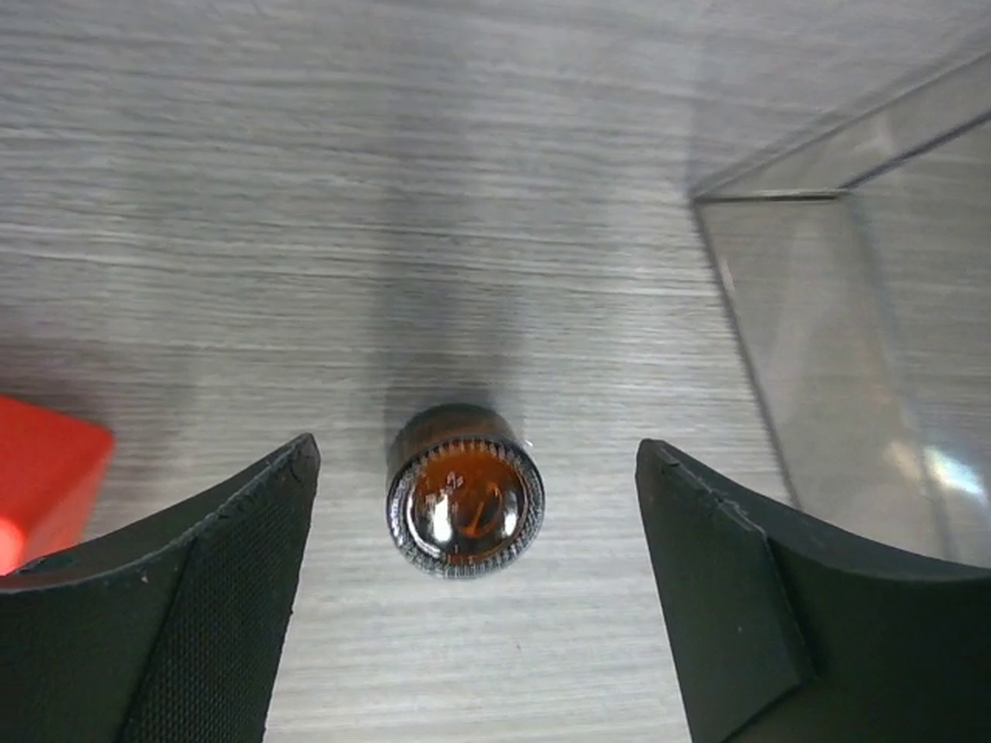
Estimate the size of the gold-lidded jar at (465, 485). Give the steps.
Real size ≈ 5.2 cm
Opposite edges: (465, 404), (465, 576)
Apparent size = 576 - 404 = 172 px
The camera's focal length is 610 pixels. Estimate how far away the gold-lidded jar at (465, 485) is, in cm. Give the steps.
Distance from the camera = focal length * real size / apparent size = 610 * 5.2 / 172 = 18.4 cm
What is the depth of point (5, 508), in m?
0.13
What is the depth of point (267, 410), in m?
0.19
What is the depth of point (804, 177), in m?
0.20
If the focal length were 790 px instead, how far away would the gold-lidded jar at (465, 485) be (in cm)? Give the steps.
Distance from the camera = focal length * real size / apparent size = 790 * 5.2 / 172 = 23.9 cm
